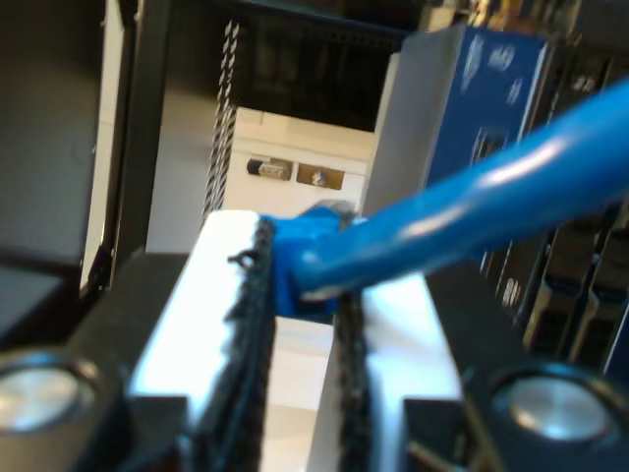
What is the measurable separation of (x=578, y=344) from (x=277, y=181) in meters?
3.802

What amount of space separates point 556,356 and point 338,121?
133.41 inches

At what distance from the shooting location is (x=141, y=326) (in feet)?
0.250

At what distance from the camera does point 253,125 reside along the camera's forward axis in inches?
153.57

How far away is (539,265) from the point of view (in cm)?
35.8

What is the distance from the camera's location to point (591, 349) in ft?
1.207

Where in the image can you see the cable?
(472, 202)

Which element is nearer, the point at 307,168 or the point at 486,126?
the point at 486,126

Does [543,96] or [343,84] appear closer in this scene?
[543,96]

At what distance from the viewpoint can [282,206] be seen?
4.047 m

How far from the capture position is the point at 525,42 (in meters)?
0.381

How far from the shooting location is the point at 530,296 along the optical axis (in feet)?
1.184

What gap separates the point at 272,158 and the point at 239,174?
0.255 metres

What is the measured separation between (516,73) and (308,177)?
3755 mm

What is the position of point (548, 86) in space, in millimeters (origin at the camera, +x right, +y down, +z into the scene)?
(142, -92, 377)

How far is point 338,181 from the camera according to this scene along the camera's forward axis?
413.8 centimetres

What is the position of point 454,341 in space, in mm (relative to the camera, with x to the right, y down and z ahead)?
(16, 13, 75)
